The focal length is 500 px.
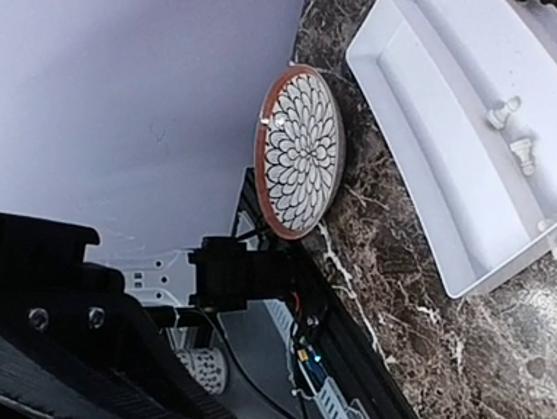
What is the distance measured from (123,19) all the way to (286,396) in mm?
545

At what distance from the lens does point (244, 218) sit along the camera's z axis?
0.806 metres

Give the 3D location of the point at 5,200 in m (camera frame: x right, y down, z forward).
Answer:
(-0.408, -0.020, 0.673)

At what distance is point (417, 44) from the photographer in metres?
0.433

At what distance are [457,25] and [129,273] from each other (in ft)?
1.308

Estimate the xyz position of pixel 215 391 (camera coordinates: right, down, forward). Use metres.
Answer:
(-0.109, 0.322, 0.840)

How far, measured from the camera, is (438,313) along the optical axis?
408 millimetres

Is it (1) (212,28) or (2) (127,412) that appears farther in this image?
(1) (212,28)

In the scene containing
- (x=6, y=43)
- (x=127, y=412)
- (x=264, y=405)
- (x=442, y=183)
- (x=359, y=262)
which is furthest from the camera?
(x=264, y=405)

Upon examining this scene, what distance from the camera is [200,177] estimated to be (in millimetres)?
784

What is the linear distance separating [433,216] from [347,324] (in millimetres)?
190

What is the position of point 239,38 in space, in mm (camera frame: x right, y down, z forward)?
(-50, -240, 676)

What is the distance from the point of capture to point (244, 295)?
1.881ft

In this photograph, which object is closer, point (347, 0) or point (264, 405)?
point (347, 0)

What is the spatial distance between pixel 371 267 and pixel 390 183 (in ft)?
0.289

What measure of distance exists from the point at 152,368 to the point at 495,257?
0.987 feet

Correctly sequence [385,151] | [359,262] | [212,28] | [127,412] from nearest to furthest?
[127,412]
[385,151]
[359,262]
[212,28]

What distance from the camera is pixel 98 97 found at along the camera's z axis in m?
0.649

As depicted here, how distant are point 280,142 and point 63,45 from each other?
12.36 inches

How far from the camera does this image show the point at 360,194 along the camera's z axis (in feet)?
1.709

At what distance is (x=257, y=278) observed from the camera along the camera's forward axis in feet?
1.958

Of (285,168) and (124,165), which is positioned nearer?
(285,168)

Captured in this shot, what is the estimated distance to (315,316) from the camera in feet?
1.893
